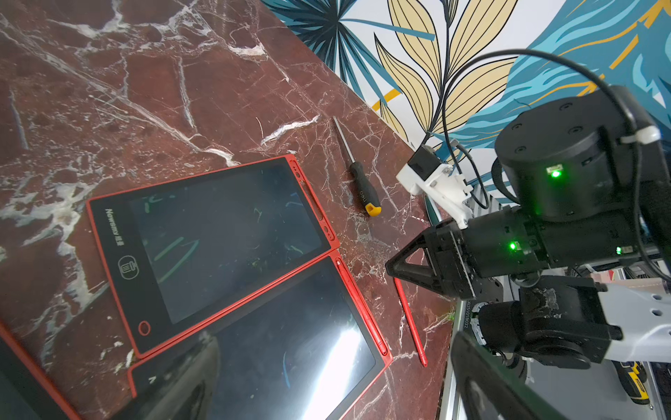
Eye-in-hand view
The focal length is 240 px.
Input: How far must the arm move sideways so the gripper is aligned with the red stylus?
Output: Right by 0.100 m.
Input: How much left-right adjustment before the fingers are lined up with the tablet at 201,239?
Output: Left by 0.140 m.
Input: Ignoring left-right and up-down, how far ahead of the fingers along the approach axis is the red stylus?
Output: Approximately 0.170 m.
Input: How far is the tablet at 201,239 from me, looking through this camera?
Output: Approximately 0.247 m.
